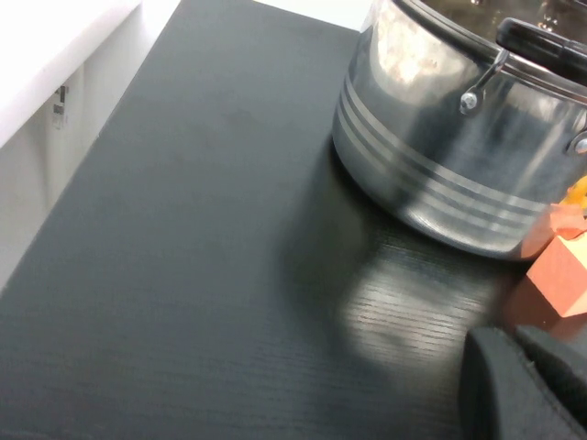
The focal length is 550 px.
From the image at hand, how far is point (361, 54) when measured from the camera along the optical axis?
0.375 m

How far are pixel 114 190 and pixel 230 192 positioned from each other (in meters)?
0.072

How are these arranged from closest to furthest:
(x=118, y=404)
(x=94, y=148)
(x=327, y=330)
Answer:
1. (x=118, y=404)
2. (x=327, y=330)
3. (x=94, y=148)

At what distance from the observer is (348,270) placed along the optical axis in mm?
331

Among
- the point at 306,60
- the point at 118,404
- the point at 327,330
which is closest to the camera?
the point at 118,404

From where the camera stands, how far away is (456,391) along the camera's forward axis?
0.283m

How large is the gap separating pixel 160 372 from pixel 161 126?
206 mm

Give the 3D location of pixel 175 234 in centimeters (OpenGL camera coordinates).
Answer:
(-6.5, -0.4, -31.7)

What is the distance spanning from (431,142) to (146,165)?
181 millimetres

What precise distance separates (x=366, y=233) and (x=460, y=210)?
0.061m

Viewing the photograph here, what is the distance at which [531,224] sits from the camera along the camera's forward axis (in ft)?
1.151

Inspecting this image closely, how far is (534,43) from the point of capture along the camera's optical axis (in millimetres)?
280

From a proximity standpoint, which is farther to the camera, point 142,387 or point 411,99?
point 411,99

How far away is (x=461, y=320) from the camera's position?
12.72 inches

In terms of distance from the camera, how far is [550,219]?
1.144 feet

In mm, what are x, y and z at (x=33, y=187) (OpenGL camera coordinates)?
(-291, 45, -634)

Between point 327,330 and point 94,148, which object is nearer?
point 327,330

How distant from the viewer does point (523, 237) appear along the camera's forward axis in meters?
0.360

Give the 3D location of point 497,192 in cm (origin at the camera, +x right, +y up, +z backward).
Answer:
(12.5, 2.1, -33.7)

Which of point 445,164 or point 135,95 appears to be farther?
point 135,95

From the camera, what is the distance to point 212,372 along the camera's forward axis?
255 mm

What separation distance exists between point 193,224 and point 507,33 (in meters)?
0.198

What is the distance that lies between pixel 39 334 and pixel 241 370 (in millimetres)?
91
